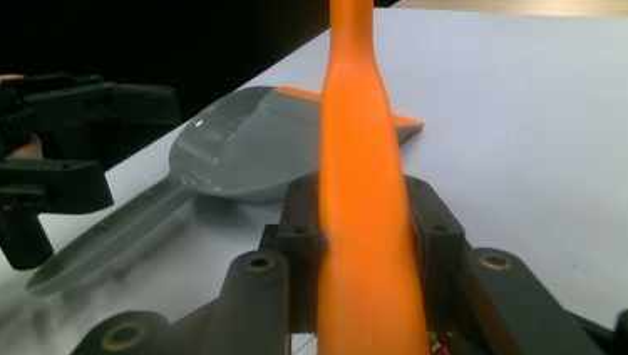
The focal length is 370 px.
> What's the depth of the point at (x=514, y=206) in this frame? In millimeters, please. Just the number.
186
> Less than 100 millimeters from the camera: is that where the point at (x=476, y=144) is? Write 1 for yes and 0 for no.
0
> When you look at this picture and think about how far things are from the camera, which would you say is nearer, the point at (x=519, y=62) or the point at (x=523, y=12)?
point at (x=519, y=62)
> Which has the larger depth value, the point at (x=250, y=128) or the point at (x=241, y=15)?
point at (x=241, y=15)
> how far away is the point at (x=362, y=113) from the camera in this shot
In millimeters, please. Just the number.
89
